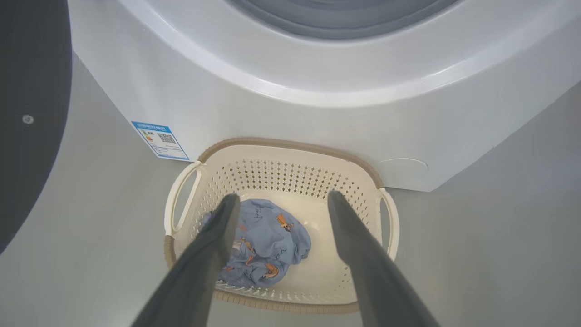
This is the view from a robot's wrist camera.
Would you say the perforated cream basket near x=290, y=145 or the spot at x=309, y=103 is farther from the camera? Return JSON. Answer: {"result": "perforated cream basket near x=290, y=145"}
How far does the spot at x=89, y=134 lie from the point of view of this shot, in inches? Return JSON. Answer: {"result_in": 19.1}
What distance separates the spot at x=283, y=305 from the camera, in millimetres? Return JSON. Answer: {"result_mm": 254}
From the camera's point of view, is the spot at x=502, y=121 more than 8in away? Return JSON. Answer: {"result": true}
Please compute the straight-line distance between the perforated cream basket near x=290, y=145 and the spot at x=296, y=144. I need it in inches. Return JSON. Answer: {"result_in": 0.3}
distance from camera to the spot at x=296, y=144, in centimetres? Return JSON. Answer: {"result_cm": 35.3}
